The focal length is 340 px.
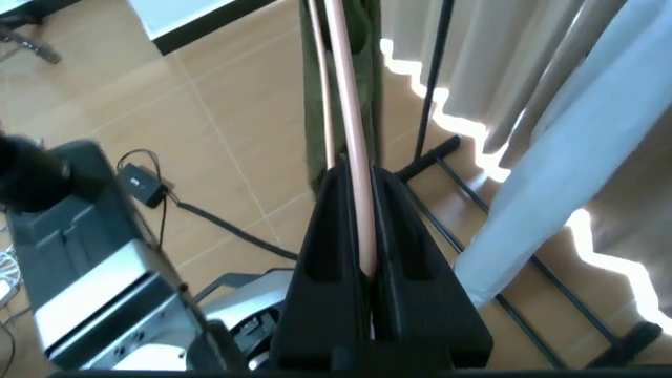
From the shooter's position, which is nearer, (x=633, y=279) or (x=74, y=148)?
(x=74, y=148)

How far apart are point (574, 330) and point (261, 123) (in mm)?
1212

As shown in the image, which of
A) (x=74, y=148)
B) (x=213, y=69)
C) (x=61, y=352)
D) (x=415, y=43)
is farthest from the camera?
(x=213, y=69)

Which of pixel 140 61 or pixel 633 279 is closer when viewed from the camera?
pixel 633 279

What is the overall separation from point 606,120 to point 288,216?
983mm

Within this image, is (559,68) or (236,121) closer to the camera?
(559,68)

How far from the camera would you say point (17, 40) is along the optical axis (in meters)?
1.756

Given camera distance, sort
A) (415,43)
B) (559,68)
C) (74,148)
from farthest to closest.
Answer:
(415,43), (559,68), (74,148)

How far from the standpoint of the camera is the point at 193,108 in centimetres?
144.5

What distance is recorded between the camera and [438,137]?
1179 millimetres

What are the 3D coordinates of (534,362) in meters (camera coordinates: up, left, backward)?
(-0.451, -0.526, -0.881)

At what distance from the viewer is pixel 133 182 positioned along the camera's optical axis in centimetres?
125.3

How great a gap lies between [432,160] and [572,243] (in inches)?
18.70

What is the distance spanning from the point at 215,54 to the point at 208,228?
853 millimetres

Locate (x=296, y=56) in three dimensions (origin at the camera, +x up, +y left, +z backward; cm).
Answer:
(59.0, 16.4, -148.9)

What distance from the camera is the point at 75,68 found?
1.702 metres

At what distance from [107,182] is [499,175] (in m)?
1.064

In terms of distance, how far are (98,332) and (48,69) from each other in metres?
1.991

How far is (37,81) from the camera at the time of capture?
1713mm

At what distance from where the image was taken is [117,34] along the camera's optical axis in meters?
1.754

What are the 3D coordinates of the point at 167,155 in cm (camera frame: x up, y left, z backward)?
(14.0, 67.0, -136.4)

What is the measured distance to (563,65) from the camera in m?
0.724

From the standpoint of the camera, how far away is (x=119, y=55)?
66.22 inches
